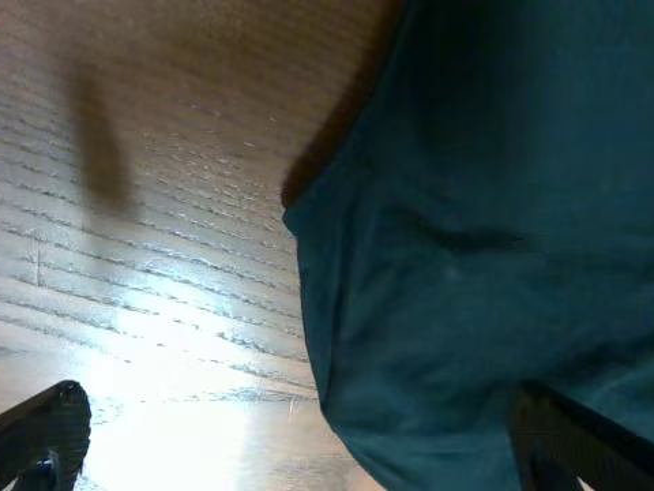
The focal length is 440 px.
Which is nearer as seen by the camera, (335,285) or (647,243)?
(335,285)

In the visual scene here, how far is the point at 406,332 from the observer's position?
0.552 ft

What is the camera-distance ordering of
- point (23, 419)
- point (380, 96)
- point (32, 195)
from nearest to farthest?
point (23, 419), point (32, 195), point (380, 96)

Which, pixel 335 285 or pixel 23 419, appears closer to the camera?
pixel 23 419

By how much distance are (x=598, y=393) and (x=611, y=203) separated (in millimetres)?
81

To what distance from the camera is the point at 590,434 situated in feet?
0.241

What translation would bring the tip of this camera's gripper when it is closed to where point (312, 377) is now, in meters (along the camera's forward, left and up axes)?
(0.074, -0.003, -0.016)

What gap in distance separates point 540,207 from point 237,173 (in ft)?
0.374

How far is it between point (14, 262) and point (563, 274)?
19.7 cm

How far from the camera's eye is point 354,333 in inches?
6.38

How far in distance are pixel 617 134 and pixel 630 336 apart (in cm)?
8.7

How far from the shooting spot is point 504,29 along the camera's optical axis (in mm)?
147

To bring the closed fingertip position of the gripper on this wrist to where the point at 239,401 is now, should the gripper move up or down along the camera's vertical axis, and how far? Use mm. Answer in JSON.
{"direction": "down", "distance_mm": 24}

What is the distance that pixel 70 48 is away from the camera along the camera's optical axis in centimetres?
11.3

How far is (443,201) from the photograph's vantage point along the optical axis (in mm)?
160

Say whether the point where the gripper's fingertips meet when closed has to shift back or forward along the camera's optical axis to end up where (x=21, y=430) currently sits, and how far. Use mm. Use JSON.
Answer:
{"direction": "back", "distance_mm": 26}

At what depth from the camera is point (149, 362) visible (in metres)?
0.148

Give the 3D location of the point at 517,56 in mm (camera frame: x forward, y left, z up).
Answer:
(151, -63, 63)

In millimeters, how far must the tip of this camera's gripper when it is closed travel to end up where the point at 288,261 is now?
63

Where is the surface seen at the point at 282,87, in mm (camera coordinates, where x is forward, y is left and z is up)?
(133, 14, 47)

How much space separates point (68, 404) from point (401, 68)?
0.128 m

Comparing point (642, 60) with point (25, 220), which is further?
point (642, 60)

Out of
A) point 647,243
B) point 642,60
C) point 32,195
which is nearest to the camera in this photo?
point 32,195

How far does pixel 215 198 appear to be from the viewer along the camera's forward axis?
0.450 ft

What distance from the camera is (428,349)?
0.568ft

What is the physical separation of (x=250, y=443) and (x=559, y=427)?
12.3cm

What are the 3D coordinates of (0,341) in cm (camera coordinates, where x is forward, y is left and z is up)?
(13.1, 10.4, -3.1)
